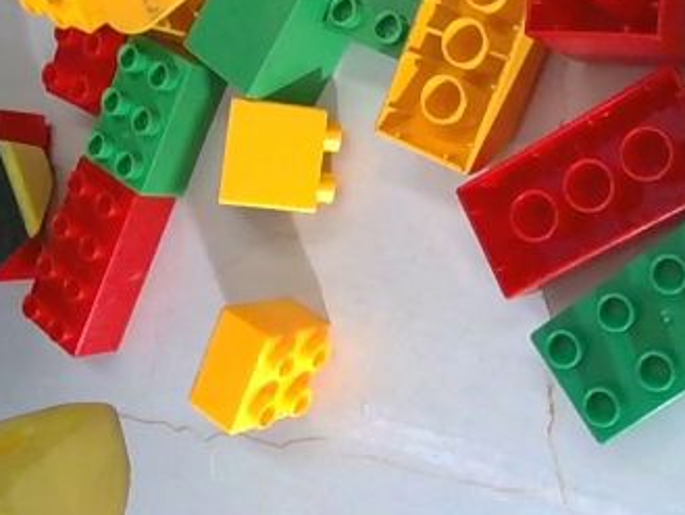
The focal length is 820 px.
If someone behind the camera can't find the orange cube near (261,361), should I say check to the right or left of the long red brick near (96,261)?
Right
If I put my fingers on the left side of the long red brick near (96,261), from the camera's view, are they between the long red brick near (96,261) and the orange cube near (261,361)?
No
